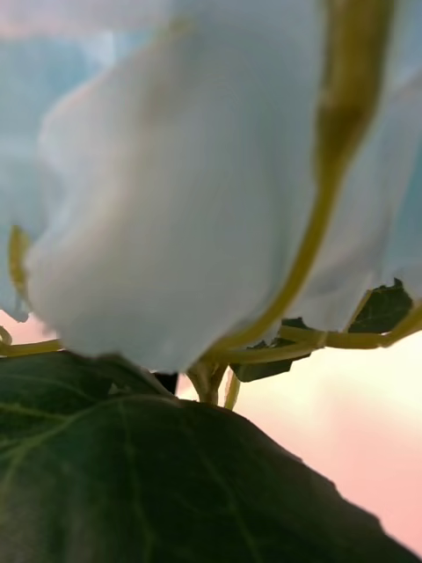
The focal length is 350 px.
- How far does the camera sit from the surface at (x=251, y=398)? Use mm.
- 519 millimeters.
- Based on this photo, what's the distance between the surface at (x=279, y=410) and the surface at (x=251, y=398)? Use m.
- 0.054 meters.
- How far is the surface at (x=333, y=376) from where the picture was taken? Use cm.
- 45.0 centimeters.
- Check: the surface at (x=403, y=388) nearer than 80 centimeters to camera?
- Yep.
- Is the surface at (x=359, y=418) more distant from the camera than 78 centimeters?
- Nope.
